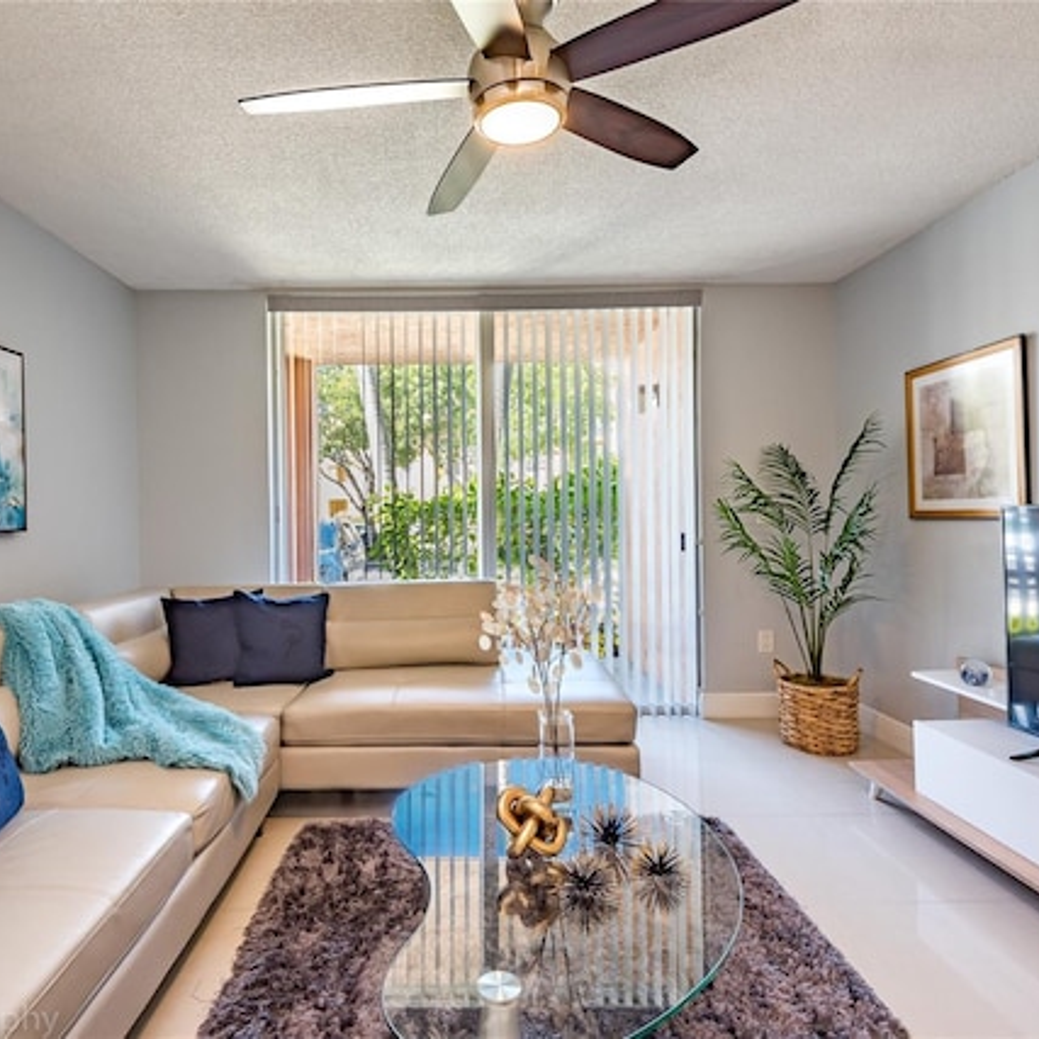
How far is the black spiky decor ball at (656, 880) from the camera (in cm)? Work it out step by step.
Edges: (659, 843), (659, 910)
Physical span ≈ 15.6 cm
Span in pixels = 910 − 843 = 67 px
Focal length ≈ 670 px
Depth = focal length × physical span ÷ span in pixels = 670 × 15.6 ÷ 67 = 156.0 cm
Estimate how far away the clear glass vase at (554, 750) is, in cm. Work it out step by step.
Edges: (558, 708), (561, 802)
Physical span ≈ 29.5 cm
Span in pixels = √((561 − 558)² + (802 − 708)²) = 94 px
Depth = focal length × physical span ÷ span in pixels = 670 × 29.5 ÷ 94 = 210.3 cm
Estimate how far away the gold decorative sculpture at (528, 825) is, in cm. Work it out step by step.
Edges: (498, 820), (570, 820)
Physical span ≈ 17.1 cm
Span in pixels = 570 − 498 = 72 px
Depth = focal length × physical span ÷ span in pixels = 670 × 17.1 ÷ 72 = 159.1 cm
